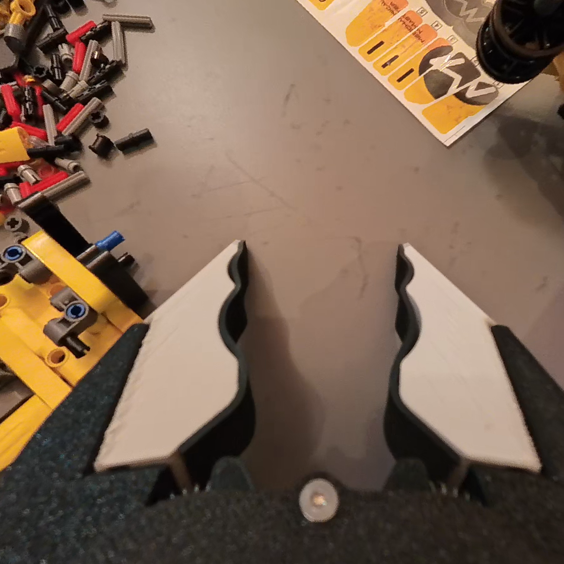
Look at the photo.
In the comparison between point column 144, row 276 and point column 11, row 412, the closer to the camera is point column 11, row 412.
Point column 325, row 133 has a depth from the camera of 0.165 m.
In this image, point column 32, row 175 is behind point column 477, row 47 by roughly 0.043 m.
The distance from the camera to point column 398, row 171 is 0.157 m.
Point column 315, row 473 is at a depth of 0.134 m.
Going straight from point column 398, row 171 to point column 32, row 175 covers 0.164 m.
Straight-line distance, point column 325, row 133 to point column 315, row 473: 0.149 m.
